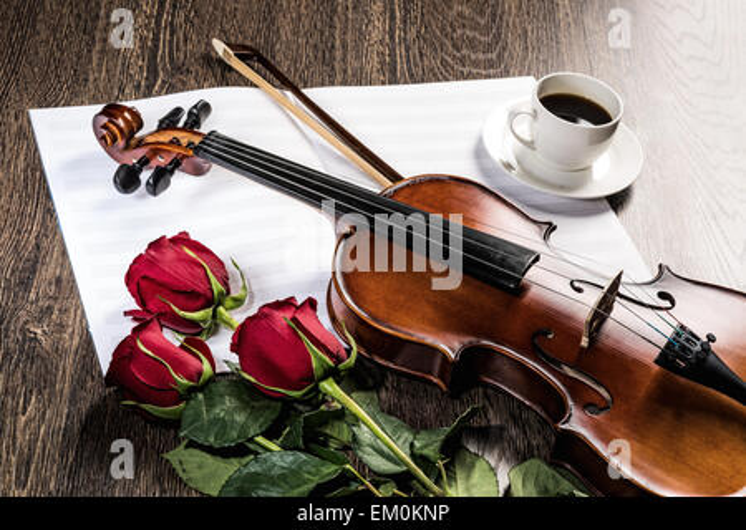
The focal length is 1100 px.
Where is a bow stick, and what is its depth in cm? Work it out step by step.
Position in the image: (304, 116)
Opposite edges: (214, 38), (395, 181)
Size in pixels = √((395 - 214)² + (181 - 38)²) = 231 px
Actual size ≈ 18.3 cm
Distance = focal length × actual size / size in pixels = 1100 × 18.3 / 231 = 87.1 cm
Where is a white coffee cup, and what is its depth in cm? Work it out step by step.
Position in the image: (564, 131)
Opposite edges: (521, 143), (620, 98)
Size in pixels = √((620 - 521)² + (143 - 98)²) = 109 px
Actual size ≈ 8.3 cm
Distance = focal length × actual size / size in pixels = 1100 × 8.3 / 109 = 83.8 cm
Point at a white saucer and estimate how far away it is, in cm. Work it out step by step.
Position in the image: (557, 179)
Opposite edges: (483, 141), (637, 176)
Size in pixels = √((637 - 483)² + (176 - 141)²) = 158 px
Actual size ≈ 12.5 cm
Distance = focal length × actual size / size in pixels = 1100 × 12.5 / 158 = 87.0 cm
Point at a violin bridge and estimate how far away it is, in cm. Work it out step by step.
Position in the image: (600, 310)
Opposite edges: (582, 348), (620, 270)
Size in pixels = √((620 - 582)² + (348 - 270)²) = 87 px
Actual size ≈ 5.7 cm
Distance = focal length × actual size / size in pixels = 1100 × 5.7 / 87 = 72.1 cm
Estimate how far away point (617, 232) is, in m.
0.85
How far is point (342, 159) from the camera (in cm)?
89.1
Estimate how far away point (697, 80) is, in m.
0.97
